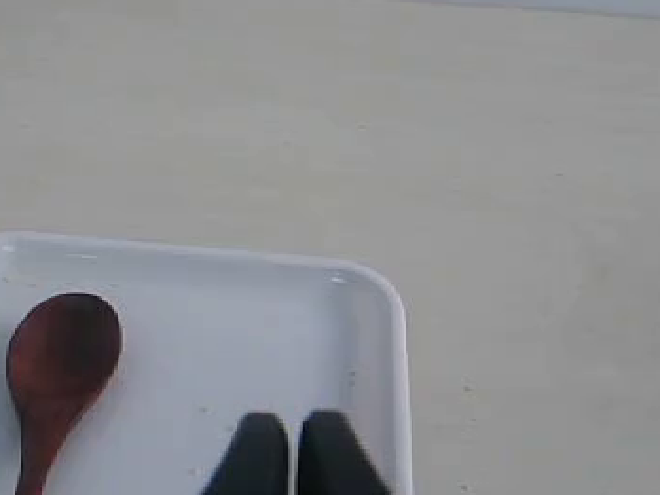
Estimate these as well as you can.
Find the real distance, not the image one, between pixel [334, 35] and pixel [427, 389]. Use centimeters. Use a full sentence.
Pixel [427, 389] lies at a distance from pixel [334, 35] of about 33.6 cm.
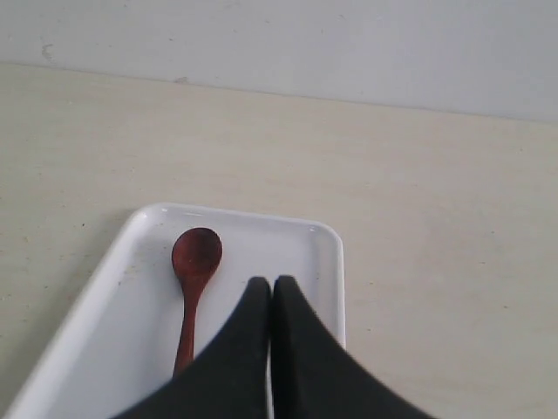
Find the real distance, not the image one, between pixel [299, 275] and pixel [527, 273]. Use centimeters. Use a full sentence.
Pixel [527, 273] lies at a distance from pixel [299, 275] of about 21.4 cm.
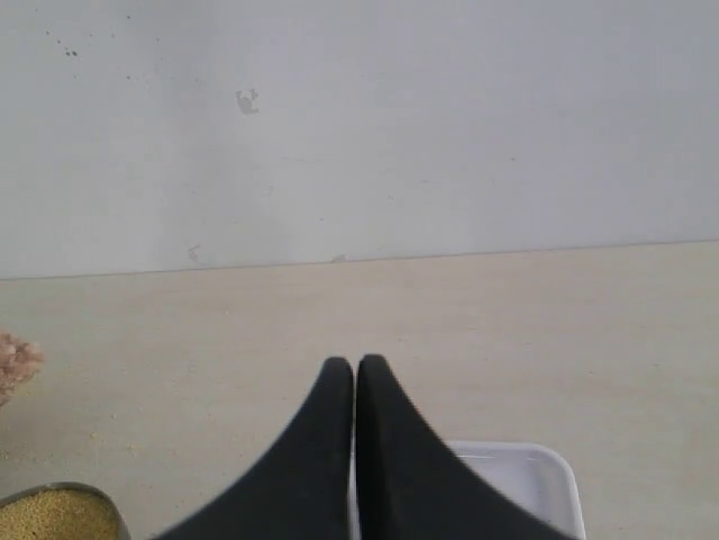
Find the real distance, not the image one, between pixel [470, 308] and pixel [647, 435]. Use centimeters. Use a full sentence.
Pixel [647, 435] lies at a distance from pixel [470, 308] of about 23.1 cm.
